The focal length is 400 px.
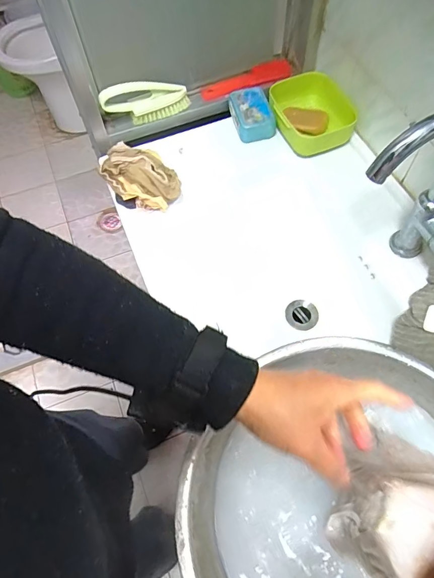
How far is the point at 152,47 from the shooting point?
731 millimetres

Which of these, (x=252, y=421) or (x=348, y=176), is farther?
(x=348, y=176)

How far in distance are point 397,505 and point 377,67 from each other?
0.658 meters

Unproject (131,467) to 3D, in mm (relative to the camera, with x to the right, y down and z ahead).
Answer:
(-200, 417, 936)

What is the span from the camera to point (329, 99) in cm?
80.3

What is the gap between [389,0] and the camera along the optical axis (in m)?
0.599

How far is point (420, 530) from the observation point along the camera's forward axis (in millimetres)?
257

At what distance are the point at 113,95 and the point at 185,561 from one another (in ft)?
2.357

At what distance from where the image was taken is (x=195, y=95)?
2.666ft

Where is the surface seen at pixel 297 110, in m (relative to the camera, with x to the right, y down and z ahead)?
(0.159, -0.351, 0.789)

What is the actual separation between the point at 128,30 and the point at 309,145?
0.372m

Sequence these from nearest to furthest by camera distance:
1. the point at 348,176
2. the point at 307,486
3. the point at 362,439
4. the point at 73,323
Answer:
the point at 73,323
the point at 362,439
the point at 307,486
the point at 348,176

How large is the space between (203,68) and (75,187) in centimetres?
122.0

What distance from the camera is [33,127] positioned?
2.066 metres

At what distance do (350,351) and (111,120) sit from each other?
0.623 meters

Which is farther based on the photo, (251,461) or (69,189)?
(69,189)

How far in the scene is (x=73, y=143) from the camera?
1988 mm

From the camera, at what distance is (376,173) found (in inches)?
17.29

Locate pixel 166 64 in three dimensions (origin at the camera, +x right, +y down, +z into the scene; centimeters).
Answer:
(-9.6, -42.6, 76.1)

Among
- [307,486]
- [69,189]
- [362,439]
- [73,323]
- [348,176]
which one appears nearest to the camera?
[73,323]

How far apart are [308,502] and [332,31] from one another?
771mm

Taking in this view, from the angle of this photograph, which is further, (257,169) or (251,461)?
(257,169)

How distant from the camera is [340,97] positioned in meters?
0.800
